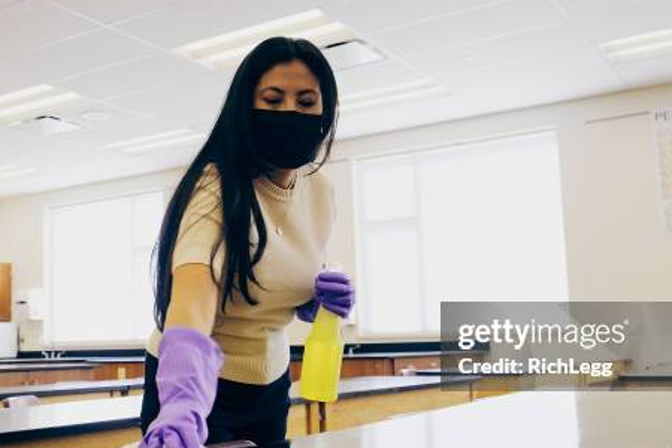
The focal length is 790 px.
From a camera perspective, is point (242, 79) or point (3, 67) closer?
point (242, 79)

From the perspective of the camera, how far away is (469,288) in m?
6.53

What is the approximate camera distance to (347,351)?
22.5 ft

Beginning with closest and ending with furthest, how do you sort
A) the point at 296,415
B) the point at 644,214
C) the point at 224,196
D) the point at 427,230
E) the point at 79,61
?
1. the point at 224,196
2. the point at 296,415
3. the point at 79,61
4. the point at 644,214
5. the point at 427,230

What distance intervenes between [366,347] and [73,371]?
8.08 ft

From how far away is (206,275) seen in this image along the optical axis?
106cm

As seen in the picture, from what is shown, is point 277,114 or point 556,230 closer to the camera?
point 277,114

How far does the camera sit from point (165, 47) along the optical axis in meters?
4.68

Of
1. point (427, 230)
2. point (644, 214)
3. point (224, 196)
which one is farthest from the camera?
point (427, 230)

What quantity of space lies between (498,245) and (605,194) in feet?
3.18

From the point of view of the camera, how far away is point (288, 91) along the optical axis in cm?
125

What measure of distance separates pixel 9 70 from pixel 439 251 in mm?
3599

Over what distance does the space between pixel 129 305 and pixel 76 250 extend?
106cm

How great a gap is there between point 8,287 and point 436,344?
538 cm

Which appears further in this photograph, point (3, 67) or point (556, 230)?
point (556, 230)

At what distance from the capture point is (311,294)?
4.21 feet

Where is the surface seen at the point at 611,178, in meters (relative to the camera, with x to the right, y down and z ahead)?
(2.08, -0.34, 5.88)

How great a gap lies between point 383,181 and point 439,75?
6.02 ft

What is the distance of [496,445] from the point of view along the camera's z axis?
122 centimetres

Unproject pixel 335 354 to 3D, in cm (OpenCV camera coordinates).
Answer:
(0, 21, 123)

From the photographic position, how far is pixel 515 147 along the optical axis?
642cm

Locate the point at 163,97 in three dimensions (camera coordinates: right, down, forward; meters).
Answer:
(-1.22, -0.90, 5.65)

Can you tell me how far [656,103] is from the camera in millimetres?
5734
